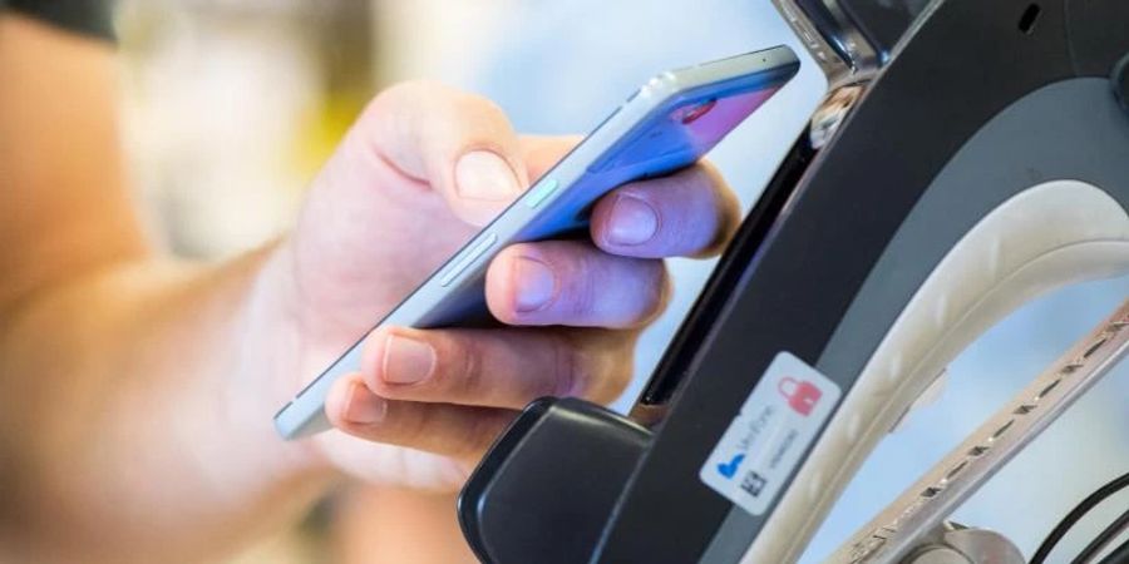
bigger in real life the sticker with logo at 770,434 or the smartphone at 572,193: The smartphone
gripper opening for the sticker with logo at 770,434: 0.7 inches
